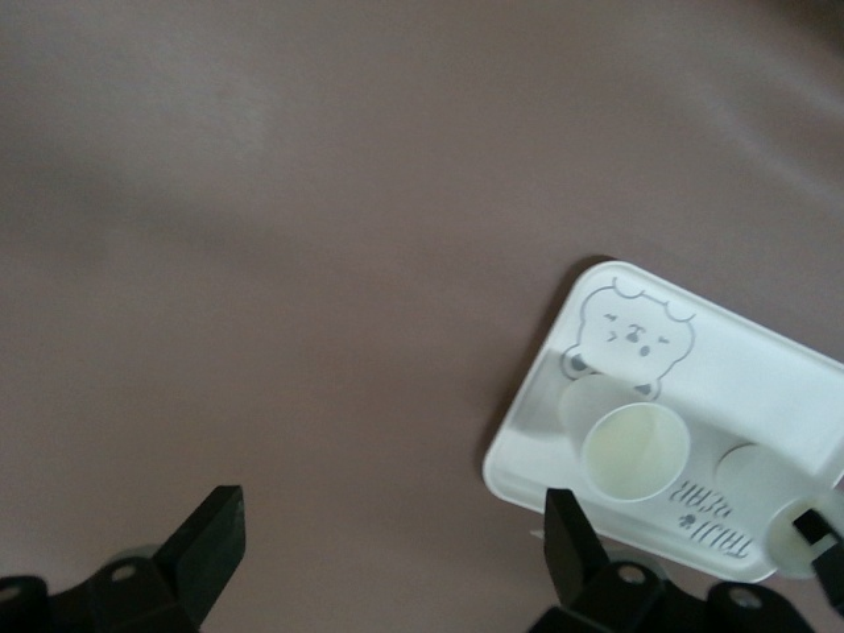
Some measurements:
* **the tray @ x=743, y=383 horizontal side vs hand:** right
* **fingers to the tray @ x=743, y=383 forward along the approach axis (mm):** 270
